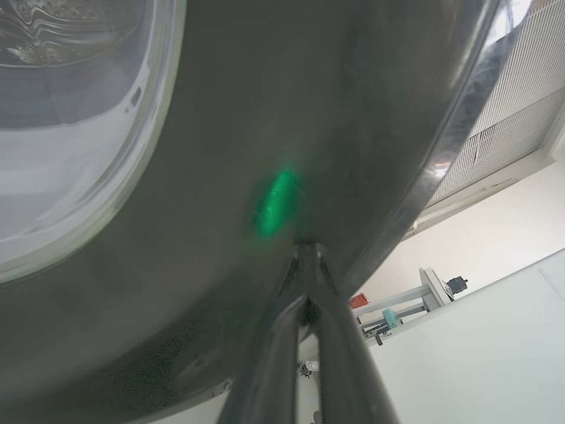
**Question:** What depth would a depth sensor at the camera report for the surface at (x=512, y=404)?
**Answer:** 0.954 meters

**Question:** Depth to the surface at (x=435, y=321), please.
**Answer:** 1.171 meters

**Question:** From this vantage point, how far off is the surface at (x=506, y=344)?
**Answer:** 1.040 meters

